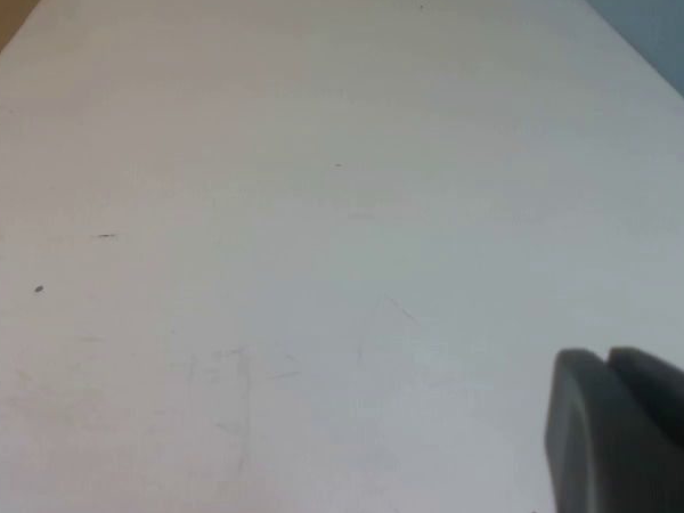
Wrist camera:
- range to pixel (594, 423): 0.077 meters
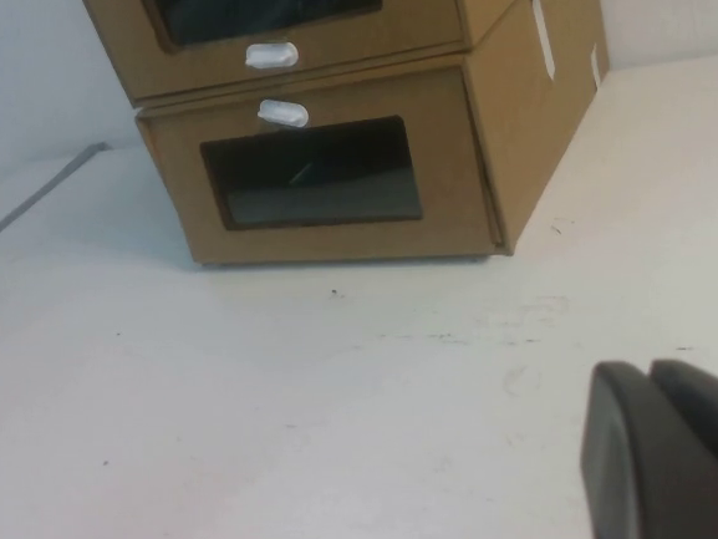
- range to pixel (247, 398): 0.413 meters
